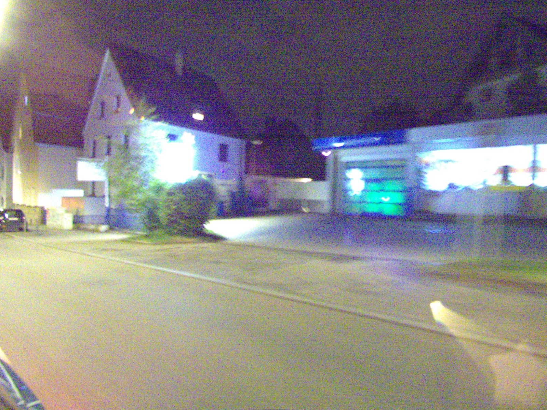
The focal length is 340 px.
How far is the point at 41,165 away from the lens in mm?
29745

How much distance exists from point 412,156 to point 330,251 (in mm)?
9667

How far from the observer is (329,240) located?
479 inches

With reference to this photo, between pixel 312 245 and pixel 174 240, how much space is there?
5.56 m

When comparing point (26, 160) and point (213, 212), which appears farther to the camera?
point (26, 160)

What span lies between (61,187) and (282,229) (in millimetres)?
25164

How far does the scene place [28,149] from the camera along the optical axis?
104 feet

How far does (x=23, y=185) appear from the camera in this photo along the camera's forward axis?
108ft

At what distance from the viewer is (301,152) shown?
46.9 m

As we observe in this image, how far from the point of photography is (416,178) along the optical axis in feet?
56.8

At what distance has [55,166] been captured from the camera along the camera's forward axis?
1203 inches

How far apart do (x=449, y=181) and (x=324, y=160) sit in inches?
1114

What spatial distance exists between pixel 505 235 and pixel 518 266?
505 cm

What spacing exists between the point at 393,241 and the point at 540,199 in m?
7.62

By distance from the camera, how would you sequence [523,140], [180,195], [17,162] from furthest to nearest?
[17,162] > [523,140] > [180,195]

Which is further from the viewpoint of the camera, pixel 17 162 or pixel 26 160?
pixel 17 162

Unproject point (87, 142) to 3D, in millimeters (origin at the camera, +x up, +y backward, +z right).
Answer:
(5107, -29068, -15805)

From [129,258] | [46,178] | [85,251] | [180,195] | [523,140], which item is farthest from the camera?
[46,178]

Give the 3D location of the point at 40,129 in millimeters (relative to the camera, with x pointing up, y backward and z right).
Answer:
(6443, -29977, -20366)

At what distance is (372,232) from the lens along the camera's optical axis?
13203 millimetres

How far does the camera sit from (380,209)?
18.9m

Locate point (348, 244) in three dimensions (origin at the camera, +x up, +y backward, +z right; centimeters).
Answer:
(-129, -1150, 253)

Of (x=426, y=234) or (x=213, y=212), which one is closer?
(x=426, y=234)
